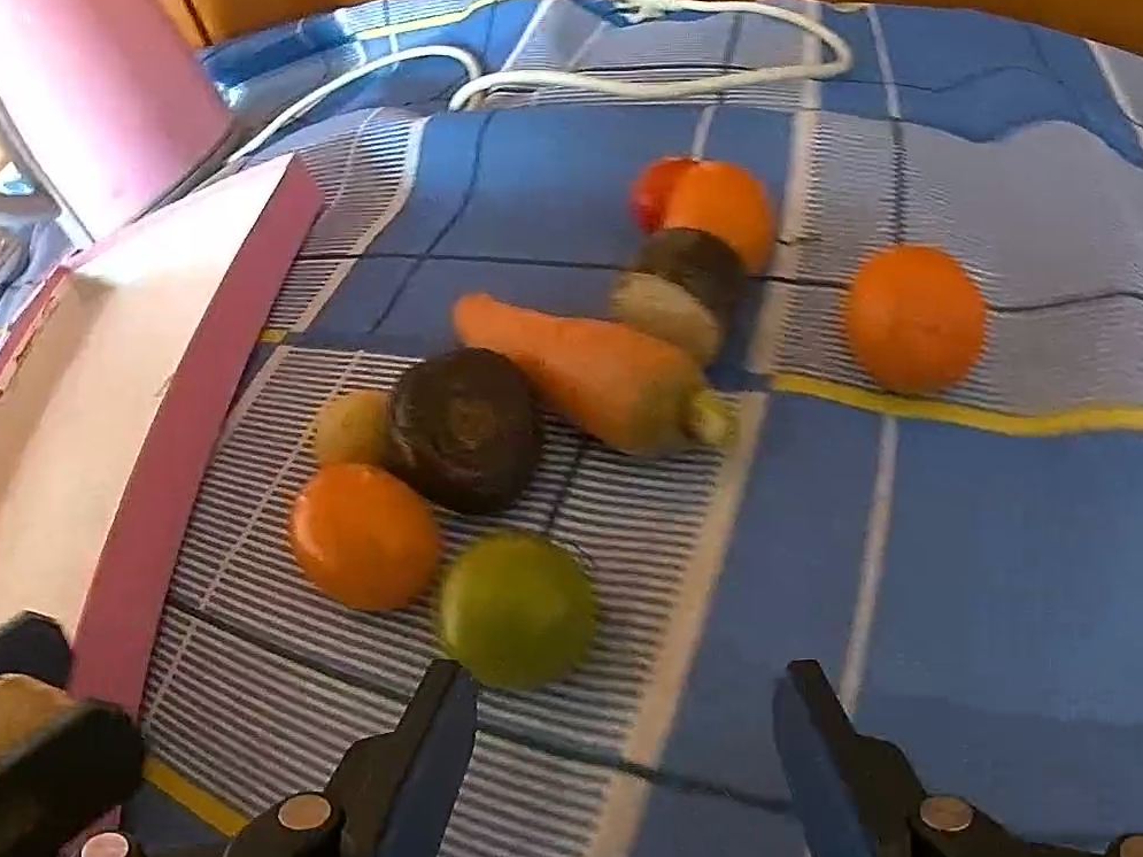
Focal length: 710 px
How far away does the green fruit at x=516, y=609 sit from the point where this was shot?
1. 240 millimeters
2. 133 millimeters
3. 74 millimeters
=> 2.
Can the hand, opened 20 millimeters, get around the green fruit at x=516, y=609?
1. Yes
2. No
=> 2.
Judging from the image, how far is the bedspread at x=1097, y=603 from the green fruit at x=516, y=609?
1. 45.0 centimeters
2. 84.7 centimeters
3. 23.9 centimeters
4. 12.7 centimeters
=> 4.
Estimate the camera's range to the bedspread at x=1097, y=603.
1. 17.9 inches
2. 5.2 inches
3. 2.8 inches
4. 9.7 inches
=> 2.
